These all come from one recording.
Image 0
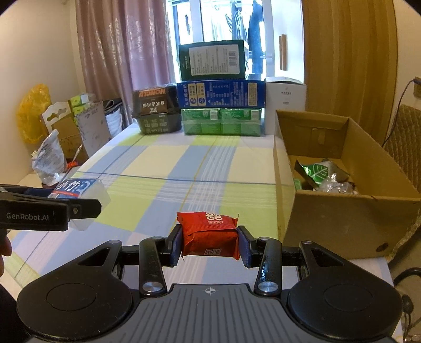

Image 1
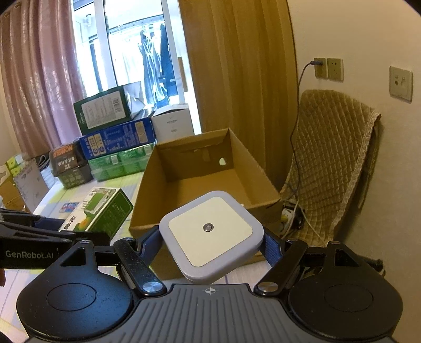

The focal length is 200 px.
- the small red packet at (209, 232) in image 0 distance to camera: 124 mm.
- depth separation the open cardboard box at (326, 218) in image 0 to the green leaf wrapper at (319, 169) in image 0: 136 mm.
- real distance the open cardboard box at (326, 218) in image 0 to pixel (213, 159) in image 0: 359 mm.
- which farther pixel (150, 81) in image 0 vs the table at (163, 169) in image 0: Pixel (150, 81) in image 0.
